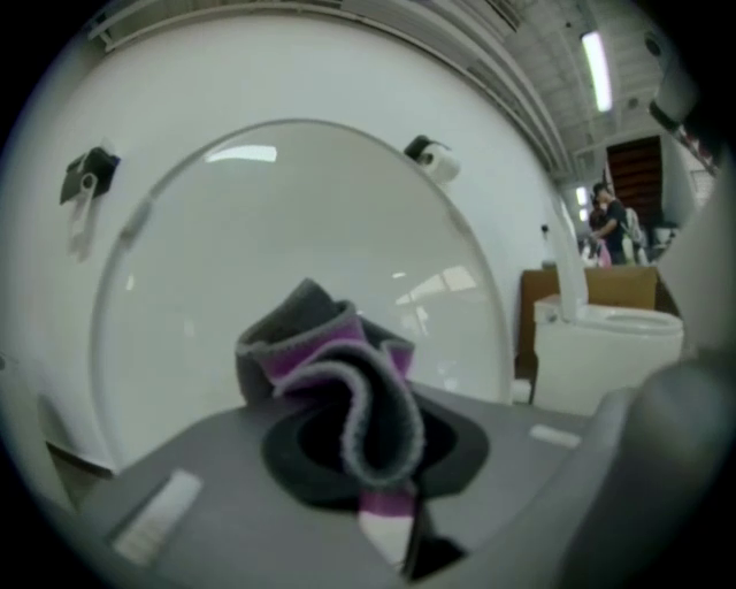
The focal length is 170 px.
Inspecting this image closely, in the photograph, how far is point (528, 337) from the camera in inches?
32.86

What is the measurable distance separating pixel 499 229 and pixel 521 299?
0.470 m

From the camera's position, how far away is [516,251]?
2.786 feet

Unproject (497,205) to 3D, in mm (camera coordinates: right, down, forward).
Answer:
(701, -492, 758)

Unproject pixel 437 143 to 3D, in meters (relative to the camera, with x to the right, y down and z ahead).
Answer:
(0.222, -0.495, 0.434)

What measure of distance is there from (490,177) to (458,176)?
1.178ft

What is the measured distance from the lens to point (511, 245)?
0.810 m

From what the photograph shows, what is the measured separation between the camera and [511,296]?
2.634 ft

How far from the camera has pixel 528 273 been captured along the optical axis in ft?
2.708

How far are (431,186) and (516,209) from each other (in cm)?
125.6

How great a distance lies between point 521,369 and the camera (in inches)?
32.13

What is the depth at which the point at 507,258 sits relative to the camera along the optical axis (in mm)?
786

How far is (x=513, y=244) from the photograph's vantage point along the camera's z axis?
2.714 ft

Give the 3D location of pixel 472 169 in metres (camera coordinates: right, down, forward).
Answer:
(0.506, -0.619, 0.669)

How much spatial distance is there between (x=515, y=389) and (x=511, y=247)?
761 millimetres

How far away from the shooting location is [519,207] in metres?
0.914

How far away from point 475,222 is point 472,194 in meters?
0.138
